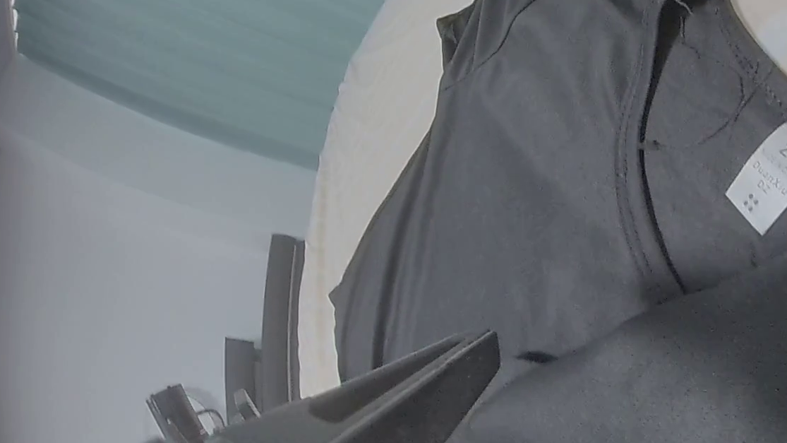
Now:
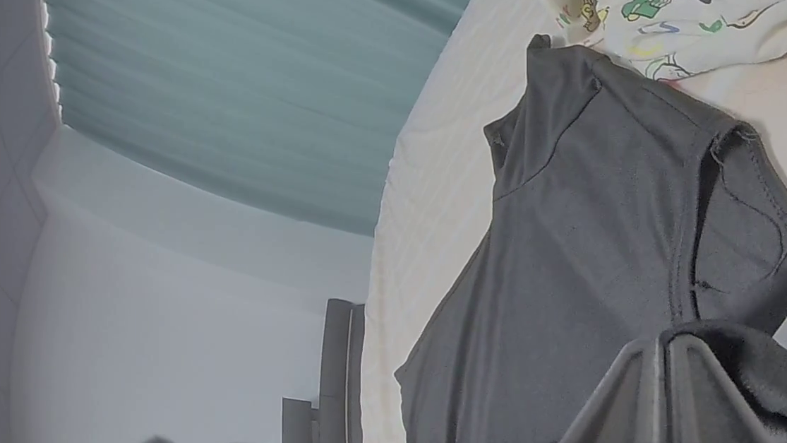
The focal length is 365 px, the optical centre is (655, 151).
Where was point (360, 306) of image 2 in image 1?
[303, 240]
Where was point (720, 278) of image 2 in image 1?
[671, 135]
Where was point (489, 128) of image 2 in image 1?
[442, 21]
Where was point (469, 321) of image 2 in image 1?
[403, 222]
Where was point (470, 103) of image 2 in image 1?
[427, 12]
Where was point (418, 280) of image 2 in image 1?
[358, 195]
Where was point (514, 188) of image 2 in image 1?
[462, 77]
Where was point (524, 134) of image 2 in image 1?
[477, 23]
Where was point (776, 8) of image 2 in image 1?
out of view
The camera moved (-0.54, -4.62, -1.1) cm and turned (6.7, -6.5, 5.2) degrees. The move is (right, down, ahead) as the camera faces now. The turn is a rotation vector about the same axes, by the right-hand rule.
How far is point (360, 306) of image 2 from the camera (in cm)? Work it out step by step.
In image 1: (303, 240)
Lens distortion: too large to triangulate
Depth ~ 177.1 cm
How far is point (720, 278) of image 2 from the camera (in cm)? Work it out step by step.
In image 1: (671, 135)
Lens distortion: small
With the camera's turn undone = (671, 135) rotated by (-6.7, 6.5, -5.2) degrees = (713, 174)
Disparity in y = 174 - 278 = -104 px
Pixels from centre = 174 - 151 = 23 px
Depth = (focal length * move down - pixels from centre * move ahead) / disparity = (365 * (-4.62) - 23 * (-1.1)) / (-104) = (-1686.3 - (-25.3)) / (-104) = -1661 / (-104) = 16.0 cm
